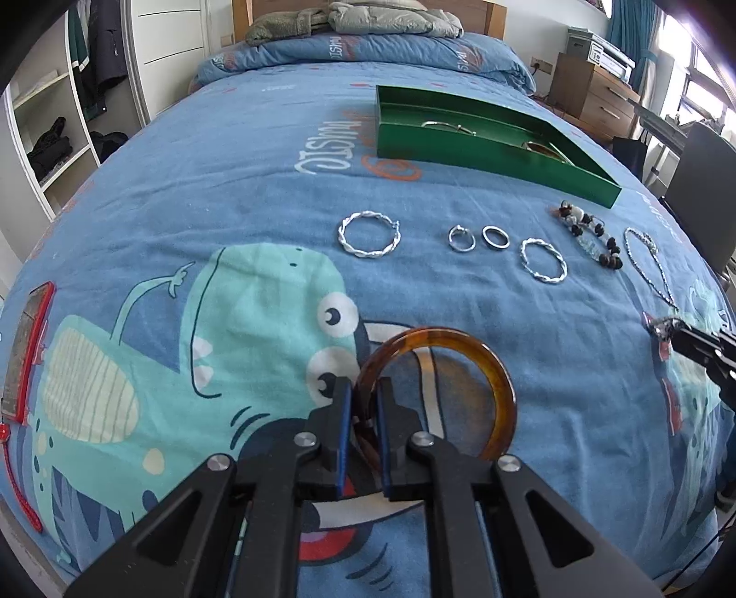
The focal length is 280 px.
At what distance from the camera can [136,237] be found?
0.180 meters

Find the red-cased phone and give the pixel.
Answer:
(27, 353)

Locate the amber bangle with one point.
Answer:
(460, 368)

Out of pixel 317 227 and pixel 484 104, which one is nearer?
pixel 317 227

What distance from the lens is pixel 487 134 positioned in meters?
0.304

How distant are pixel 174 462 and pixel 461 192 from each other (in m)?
0.262

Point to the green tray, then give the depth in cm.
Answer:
[483,151], 21.4 cm

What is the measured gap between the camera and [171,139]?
1.059ft

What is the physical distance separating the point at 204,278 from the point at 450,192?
18.9 cm

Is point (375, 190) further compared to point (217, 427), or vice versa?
point (375, 190)

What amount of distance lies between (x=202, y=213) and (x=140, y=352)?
11.9cm

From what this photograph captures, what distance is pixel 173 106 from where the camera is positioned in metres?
0.583

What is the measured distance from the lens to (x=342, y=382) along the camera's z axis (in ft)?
0.378

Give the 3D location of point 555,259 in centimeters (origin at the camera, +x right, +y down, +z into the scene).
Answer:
(13.9, -3.7, 16.9)

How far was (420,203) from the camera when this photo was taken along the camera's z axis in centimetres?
19.4

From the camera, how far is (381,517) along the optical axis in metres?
0.097

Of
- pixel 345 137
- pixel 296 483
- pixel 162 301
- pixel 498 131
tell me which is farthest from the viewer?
pixel 498 131

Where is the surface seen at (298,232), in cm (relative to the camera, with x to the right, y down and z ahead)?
(-4.2, -5.0, 17.5)

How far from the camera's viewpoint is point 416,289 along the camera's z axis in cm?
15.4

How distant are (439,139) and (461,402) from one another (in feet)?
0.702
